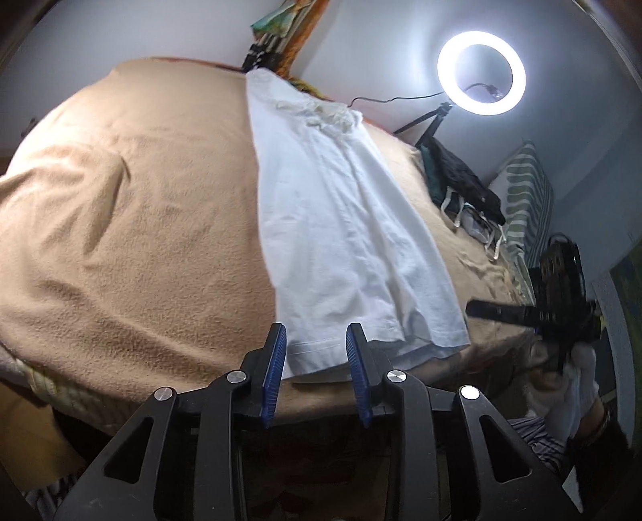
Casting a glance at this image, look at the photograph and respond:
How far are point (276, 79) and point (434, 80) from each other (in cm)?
41.6

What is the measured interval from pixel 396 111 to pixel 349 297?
1.953 feet

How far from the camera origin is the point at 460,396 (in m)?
0.061

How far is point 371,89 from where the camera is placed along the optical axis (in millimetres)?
483

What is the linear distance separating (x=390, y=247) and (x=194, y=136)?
0.230 metres

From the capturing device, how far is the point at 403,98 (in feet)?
1.634

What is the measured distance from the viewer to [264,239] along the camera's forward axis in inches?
6.68

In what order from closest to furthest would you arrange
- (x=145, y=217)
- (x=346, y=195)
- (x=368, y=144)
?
1. (x=145, y=217)
2. (x=346, y=195)
3. (x=368, y=144)

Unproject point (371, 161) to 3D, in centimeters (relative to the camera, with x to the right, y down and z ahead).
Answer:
(8.2, -15.7, 34.3)

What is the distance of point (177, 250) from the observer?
0.136 metres

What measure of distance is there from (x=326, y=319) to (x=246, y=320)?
0.165 ft

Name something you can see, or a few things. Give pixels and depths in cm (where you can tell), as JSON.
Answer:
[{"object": "lit ring light", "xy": [481, 72]}, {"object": "white garment", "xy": [341, 224], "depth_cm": 22.2}, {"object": "striped pillow", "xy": [526, 188]}, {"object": "tan blanket", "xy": [140, 209], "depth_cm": 13.5}]

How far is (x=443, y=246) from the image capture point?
1.049 ft

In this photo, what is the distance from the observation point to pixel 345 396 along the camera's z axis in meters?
0.139

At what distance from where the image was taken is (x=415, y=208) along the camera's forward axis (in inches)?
13.04

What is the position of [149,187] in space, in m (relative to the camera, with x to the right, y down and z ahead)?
(-0.126, -0.058, 0.146)

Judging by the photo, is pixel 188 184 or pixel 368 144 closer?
pixel 188 184

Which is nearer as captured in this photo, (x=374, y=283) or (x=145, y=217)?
(x=145, y=217)
